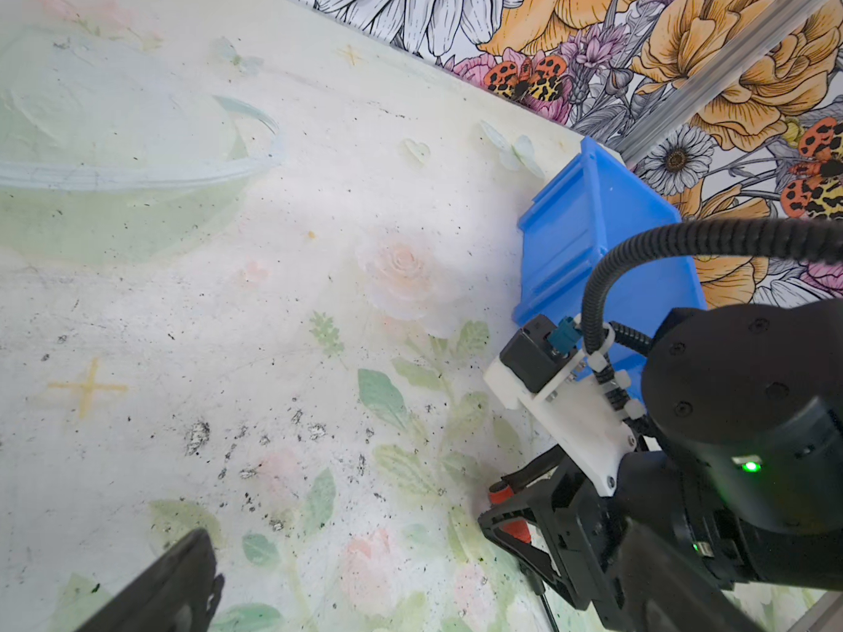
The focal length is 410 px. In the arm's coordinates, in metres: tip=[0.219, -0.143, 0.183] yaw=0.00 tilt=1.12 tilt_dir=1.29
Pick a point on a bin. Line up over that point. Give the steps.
Bin: pixel (593, 244)
Going straight down, the gripper lands at: (256, 590)
Offset right in the picture ≈ 0.207 m
Offset up in the picture ≈ 0.233 m
Picture right, in the arm's axes = (cos(yaw), sin(yaw)) = (cos(0.00), sin(0.00)) = (1.000, 0.000)
Picture up, in the arm's axes = (-sin(yaw), cos(yaw)) = (0.000, 1.000)
Move = offset right × picture right + offset up × picture up = 0.207 × (1.000, 0.000) + 0.233 × (0.000, 1.000) = (0.207, 0.233) m
New position = tip + move = (0.219, -0.143) + (0.207, 0.233) = (0.426, 0.090) m
Length of the move = √(0.207² + 0.233²) = 0.312 m
Lined up already (within 0.02 m)? 0.312 ≥ 0.02, so no
